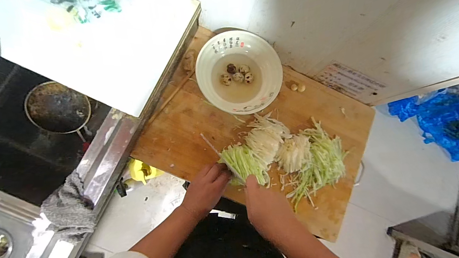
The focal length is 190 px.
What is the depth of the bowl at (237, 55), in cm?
48.2
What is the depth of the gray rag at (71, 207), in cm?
37.9
